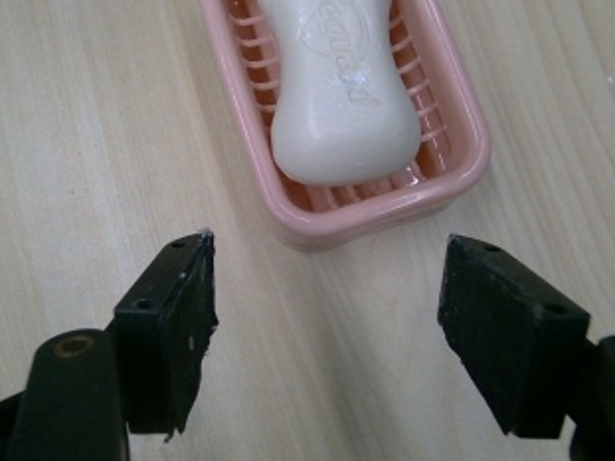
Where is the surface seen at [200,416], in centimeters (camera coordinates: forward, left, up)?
(16.5, 4.2, -7.3)

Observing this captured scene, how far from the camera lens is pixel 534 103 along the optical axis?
19.2 cm

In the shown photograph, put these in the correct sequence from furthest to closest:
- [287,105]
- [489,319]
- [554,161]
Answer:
[554,161]
[287,105]
[489,319]

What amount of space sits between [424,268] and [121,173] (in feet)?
0.434

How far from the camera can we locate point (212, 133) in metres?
0.182

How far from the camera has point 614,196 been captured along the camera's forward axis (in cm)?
18.8

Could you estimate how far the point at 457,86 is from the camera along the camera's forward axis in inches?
6.20

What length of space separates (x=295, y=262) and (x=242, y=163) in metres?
0.047

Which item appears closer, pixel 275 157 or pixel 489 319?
pixel 489 319

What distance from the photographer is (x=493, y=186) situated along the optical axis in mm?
185

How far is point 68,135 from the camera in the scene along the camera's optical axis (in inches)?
7.03

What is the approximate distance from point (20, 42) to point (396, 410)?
225 millimetres

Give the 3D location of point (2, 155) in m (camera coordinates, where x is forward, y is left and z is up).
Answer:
(0.176, 0.130, 0.032)

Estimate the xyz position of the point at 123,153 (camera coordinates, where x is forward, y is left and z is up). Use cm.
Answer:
(17.9, 7.8, 3.3)

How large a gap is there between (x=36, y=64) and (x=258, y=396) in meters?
0.172

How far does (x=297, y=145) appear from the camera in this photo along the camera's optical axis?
141 millimetres

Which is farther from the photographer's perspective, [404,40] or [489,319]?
[404,40]

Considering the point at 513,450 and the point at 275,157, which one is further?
the point at 513,450

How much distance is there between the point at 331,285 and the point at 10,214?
13.7 centimetres

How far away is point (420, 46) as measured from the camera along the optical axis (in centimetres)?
16.7

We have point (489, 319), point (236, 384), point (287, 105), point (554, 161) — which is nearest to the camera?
point (489, 319)

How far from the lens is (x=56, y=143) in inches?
7.01

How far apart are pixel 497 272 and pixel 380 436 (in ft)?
0.371
